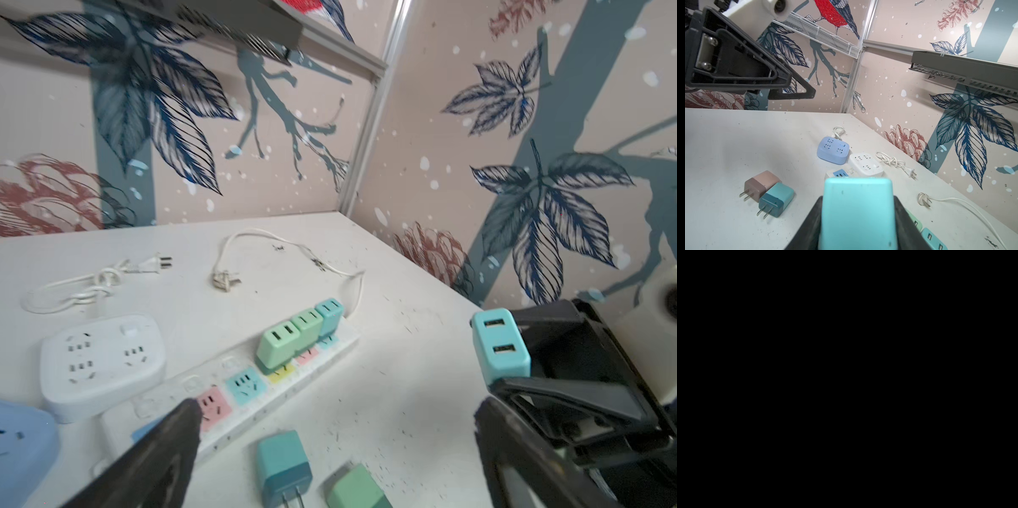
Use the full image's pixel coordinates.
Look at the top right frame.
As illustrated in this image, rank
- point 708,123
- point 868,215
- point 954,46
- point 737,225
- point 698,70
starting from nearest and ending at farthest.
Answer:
point 868,215, point 698,70, point 737,225, point 708,123, point 954,46

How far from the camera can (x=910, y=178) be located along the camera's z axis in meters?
0.487

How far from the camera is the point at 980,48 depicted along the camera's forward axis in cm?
48.3

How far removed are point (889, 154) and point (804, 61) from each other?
58.2 cm

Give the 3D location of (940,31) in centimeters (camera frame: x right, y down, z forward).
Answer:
(37.8, -37.0, 57.0)

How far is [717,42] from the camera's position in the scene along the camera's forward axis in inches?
5.05

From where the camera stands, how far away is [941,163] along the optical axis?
580 millimetres

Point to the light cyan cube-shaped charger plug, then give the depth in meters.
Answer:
(857, 212), 0.074 meters

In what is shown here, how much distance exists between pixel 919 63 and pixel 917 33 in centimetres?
25.7

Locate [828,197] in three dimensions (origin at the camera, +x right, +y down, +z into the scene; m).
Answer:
(-0.012, 0.037, 0.078)

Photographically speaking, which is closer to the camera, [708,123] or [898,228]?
[898,228]

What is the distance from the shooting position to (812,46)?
692 mm

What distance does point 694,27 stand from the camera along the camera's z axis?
0.422ft

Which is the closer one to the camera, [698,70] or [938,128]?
[698,70]

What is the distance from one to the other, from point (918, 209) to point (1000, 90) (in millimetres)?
366

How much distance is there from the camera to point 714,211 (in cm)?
24.5

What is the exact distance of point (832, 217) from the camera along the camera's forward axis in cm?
7.4

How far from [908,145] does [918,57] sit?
377 millimetres
